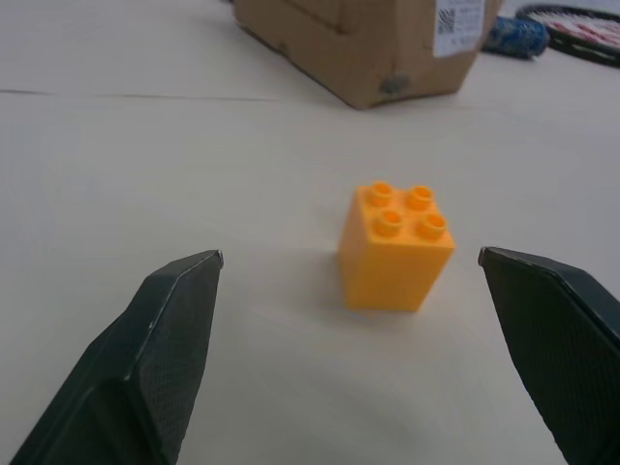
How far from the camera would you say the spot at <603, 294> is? Around 66 millimeters.
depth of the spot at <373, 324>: Around 136 millimeters.
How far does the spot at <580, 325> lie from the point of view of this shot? Around 64 millimeters.
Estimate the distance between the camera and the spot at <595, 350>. Around 61 millimeters.
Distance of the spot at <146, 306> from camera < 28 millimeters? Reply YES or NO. NO.
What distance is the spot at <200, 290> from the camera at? Around 82 millimeters.
